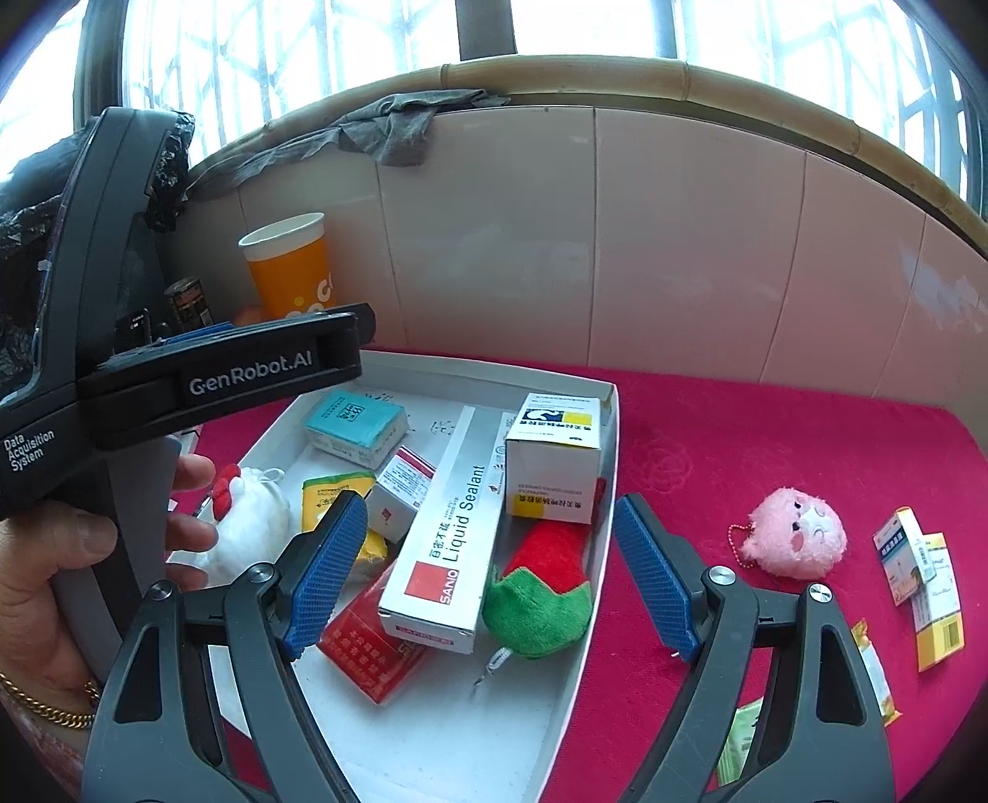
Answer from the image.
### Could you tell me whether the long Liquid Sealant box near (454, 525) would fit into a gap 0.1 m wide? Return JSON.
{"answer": true}

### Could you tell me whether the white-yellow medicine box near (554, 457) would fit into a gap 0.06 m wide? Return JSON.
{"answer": true}

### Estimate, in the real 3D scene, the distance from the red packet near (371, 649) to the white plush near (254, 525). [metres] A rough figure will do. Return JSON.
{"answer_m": 0.08}

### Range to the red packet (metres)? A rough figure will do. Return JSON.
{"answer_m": 0.16}

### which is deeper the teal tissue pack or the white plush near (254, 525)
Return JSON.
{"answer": "teal tissue pack"}

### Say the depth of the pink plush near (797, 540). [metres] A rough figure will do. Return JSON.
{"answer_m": 0.16}

